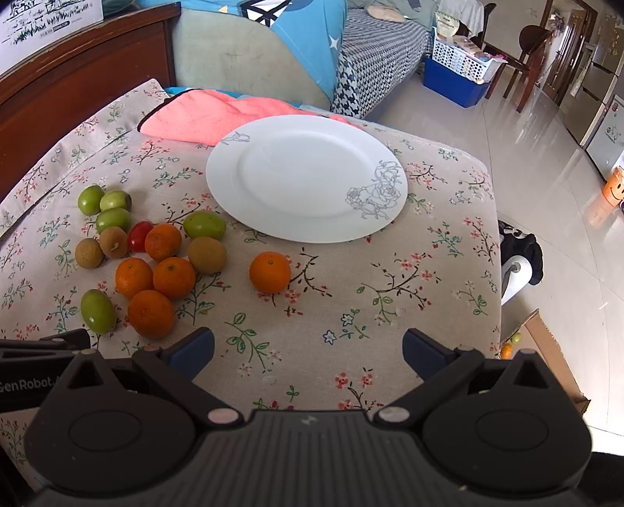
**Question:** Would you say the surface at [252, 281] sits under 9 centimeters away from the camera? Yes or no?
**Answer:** no

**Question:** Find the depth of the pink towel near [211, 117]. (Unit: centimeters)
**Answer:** 33.0 centimeters

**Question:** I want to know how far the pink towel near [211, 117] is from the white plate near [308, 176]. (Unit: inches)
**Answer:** 6.6 inches

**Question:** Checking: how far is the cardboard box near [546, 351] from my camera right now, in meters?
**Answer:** 0.476 meters

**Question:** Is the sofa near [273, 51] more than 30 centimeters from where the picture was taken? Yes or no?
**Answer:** yes

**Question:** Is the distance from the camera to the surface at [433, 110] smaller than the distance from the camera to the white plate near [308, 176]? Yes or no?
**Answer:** no

